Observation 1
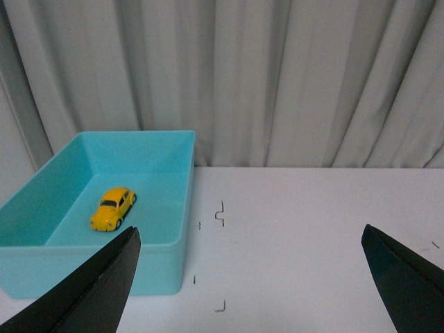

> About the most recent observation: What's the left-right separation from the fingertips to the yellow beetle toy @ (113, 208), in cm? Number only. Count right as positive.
-18.3
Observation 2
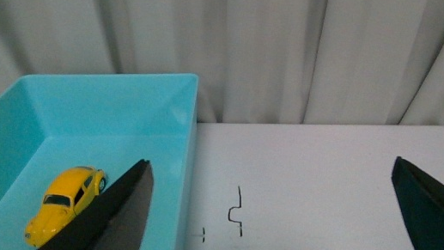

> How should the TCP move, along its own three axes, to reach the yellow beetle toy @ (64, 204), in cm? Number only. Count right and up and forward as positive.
-18.8, -21.4, 17.2
